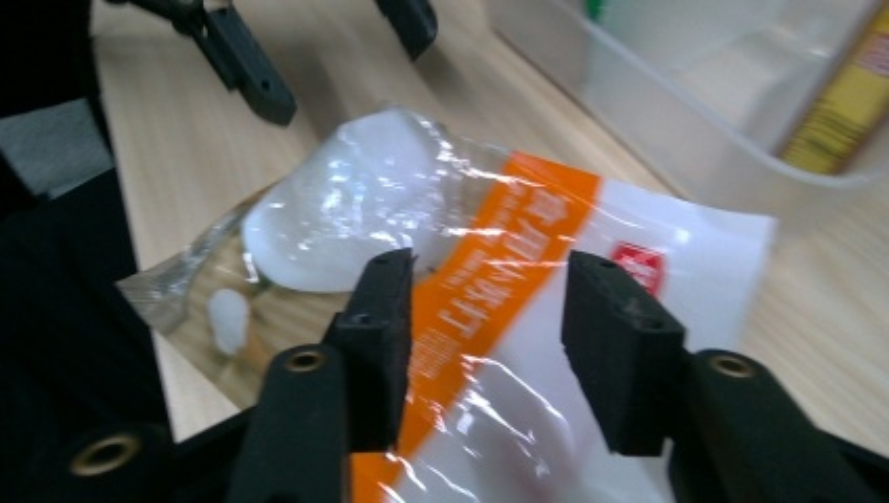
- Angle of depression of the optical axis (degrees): 58°
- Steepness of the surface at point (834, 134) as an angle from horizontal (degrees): 89°
